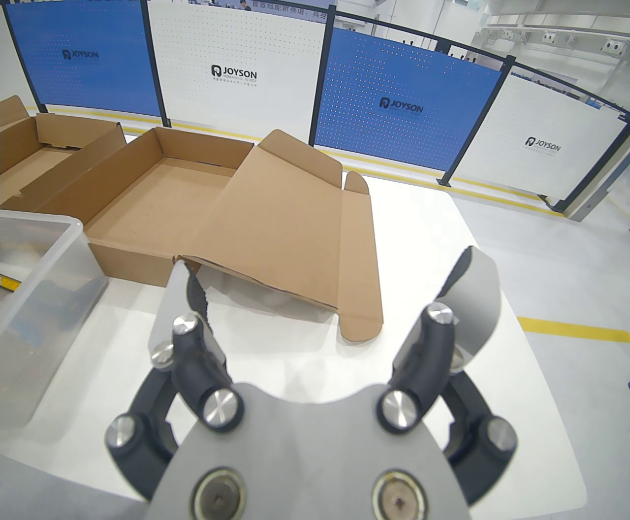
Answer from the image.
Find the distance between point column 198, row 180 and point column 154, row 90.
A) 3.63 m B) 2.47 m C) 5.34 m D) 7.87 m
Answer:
B
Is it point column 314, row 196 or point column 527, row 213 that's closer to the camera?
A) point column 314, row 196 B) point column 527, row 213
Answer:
A
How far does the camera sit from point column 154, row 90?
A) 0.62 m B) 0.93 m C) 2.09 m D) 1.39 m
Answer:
C
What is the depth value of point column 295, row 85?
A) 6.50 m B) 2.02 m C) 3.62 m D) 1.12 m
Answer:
B
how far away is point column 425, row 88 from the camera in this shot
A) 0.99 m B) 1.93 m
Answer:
B
